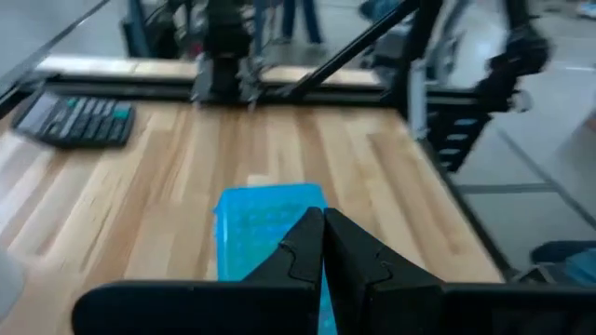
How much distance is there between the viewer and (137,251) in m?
0.36

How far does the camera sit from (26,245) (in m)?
0.35

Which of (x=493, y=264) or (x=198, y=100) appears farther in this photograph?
(x=198, y=100)

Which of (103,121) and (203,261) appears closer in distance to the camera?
(203,261)

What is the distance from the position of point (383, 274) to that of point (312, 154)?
47.9 cm

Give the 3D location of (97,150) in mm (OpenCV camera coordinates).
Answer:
(-330, -33, 487)

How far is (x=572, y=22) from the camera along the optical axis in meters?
3.91

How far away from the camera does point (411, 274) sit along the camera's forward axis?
61 millimetres

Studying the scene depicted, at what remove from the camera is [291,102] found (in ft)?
2.14

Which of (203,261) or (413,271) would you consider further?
(203,261)

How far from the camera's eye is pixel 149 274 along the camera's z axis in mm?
340

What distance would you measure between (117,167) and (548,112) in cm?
368.9

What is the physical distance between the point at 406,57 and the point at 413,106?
0.10m

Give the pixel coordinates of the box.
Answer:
[265, 236]

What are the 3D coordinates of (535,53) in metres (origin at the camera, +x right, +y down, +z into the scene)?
(0.492, -0.244, 0.622)

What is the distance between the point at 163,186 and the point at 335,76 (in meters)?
0.48

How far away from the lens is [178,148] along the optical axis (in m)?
0.51

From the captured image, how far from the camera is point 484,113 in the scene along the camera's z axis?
2.361 ft
